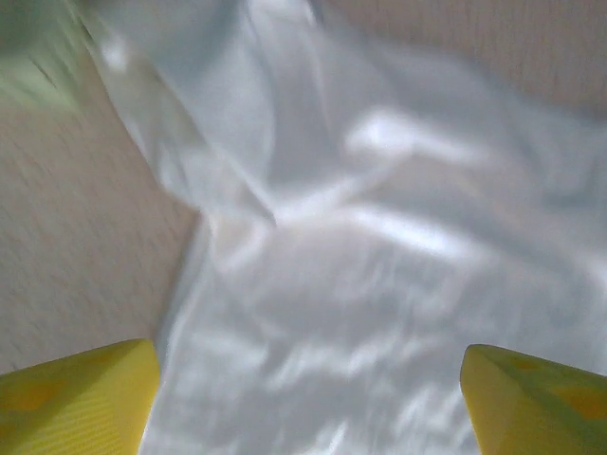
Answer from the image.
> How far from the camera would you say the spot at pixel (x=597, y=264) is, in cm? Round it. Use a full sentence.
The camera is separated from the spot at pixel (x=597, y=264) by 34 centimeters.
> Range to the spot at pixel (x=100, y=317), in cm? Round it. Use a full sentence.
The spot at pixel (x=100, y=317) has a depth from the camera of 23 centimeters.
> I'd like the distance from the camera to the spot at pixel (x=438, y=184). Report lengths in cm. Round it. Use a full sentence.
The spot at pixel (x=438, y=184) is at a depth of 29 centimeters.
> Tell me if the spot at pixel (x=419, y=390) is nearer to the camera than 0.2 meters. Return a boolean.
False
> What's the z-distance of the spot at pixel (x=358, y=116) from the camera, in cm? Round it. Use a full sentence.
Measured from the camera, the spot at pixel (x=358, y=116) is 28 centimeters away.
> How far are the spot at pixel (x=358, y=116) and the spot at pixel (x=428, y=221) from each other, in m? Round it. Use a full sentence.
The distance of the spot at pixel (x=358, y=116) from the spot at pixel (x=428, y=221) is about 0.10 meters.
